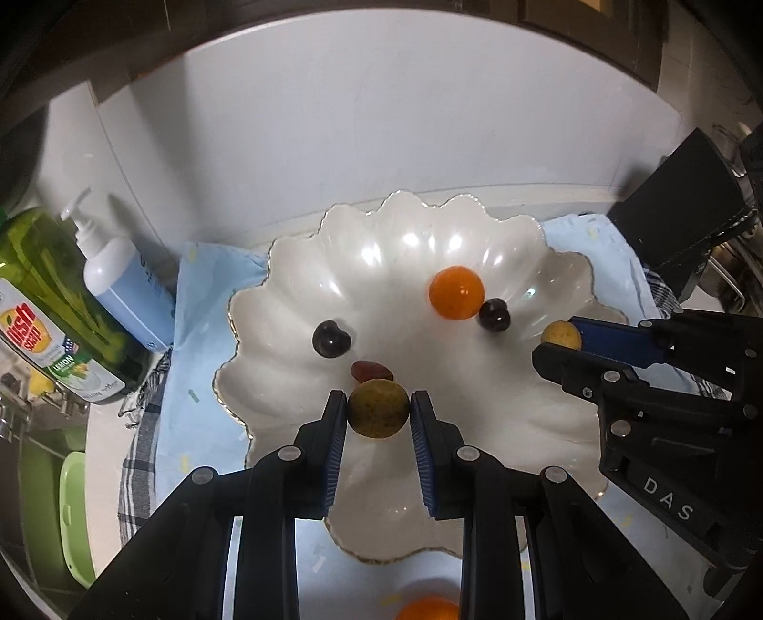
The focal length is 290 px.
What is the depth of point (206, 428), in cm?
20.4
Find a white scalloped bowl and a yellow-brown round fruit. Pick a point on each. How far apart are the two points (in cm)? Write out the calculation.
White scalloped bowl: at (429, 239), depth ≈ 26.6 cm
Yellow-brown round fruit: at (378, 420), depth ≈ 11.3 cm
Offset in the image plane ≈ 12.8 cm
Depth offset = 26.6 − 11.3 = 15.3 cm
Total distance = √(offset in the image plane² + depth offset²) = √(12.8² + 15.3²) = 19.9 cm
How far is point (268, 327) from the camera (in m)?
0.21
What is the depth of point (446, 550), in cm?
10.5
